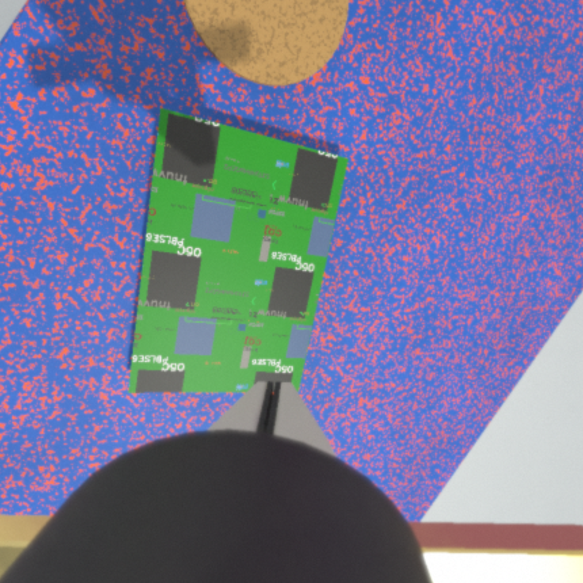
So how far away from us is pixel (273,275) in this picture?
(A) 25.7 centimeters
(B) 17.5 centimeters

(A) 25.7 centimeters

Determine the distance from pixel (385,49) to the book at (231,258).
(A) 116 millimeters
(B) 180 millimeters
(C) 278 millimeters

(B) 180 millimeters

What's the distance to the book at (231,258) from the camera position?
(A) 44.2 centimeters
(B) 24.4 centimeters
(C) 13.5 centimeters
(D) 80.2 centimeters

(B) 24.4 centimeters

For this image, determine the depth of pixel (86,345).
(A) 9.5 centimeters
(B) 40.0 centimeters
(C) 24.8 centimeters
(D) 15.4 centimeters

(C) 24.8 centimeters

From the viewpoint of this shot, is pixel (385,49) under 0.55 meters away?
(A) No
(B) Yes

(B) Yes

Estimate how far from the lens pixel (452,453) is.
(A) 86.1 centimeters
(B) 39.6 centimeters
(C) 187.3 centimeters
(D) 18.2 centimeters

(B) 39.6 centimeters

